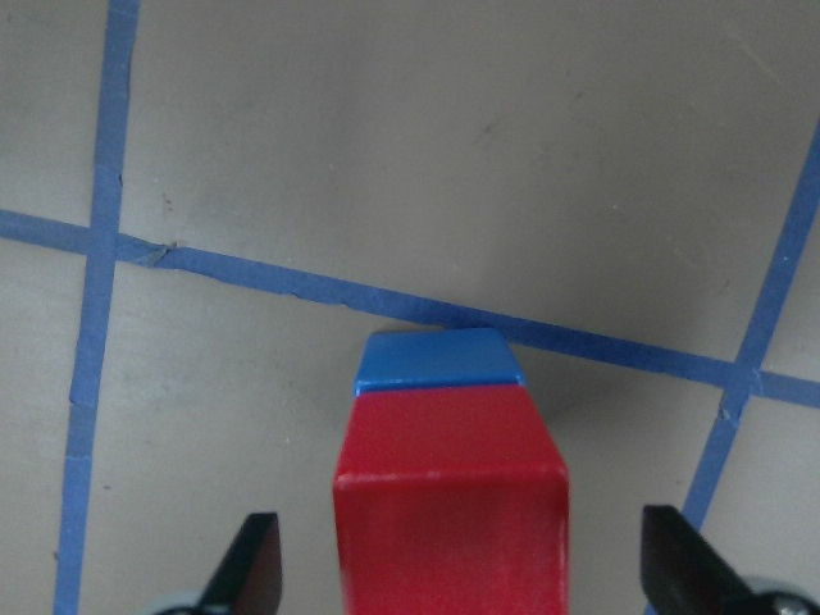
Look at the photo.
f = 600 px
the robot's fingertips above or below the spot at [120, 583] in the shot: Above.
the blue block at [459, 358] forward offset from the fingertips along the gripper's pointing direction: 2.8 cm.
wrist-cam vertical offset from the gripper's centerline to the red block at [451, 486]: Up: 2.3 cm.
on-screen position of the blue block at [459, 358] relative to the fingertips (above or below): Above.
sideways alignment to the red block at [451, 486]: Left: 0.3 cm.
